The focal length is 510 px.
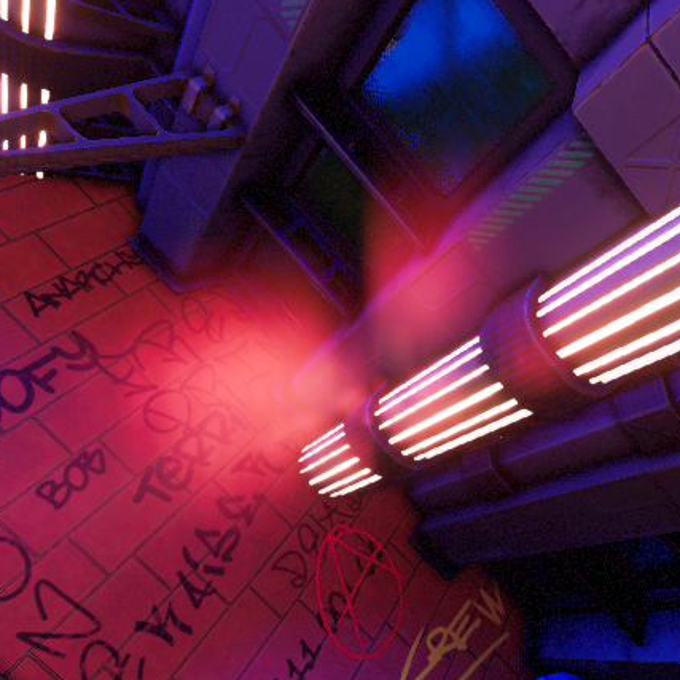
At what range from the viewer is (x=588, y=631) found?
18.4ft

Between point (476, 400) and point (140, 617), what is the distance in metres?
3.44

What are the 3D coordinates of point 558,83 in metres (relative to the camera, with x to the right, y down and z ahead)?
(1.41, -1.61, 3.42)

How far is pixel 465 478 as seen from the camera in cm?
528

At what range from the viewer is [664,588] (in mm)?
5113

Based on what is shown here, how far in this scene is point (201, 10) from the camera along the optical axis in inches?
174

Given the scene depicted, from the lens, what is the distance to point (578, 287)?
293 centimetres

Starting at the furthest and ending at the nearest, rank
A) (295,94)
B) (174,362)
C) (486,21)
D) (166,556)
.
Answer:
(174,362) → (166,556) → (295,94) → (486,21)

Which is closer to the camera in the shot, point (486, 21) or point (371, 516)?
point (486, 21)

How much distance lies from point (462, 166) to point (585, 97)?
58.1 inches

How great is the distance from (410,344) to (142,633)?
11.2 ft

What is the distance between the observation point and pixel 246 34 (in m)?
3.94

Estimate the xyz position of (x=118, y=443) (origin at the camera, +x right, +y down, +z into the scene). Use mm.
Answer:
(-2093, 1014, 4911)

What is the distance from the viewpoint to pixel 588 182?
121 inches

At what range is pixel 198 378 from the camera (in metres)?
5.63

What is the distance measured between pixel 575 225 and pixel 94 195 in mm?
5104

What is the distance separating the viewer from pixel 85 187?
19.8 ft

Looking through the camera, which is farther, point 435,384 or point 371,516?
point 371,516

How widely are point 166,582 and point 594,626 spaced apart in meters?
4.94

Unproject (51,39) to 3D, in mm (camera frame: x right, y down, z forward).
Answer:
(-2299, -2375, 4626)

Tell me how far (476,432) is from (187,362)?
3.27m

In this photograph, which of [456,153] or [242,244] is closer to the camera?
[456,153]

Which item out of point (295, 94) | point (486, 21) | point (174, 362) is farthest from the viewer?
point (174, 362)
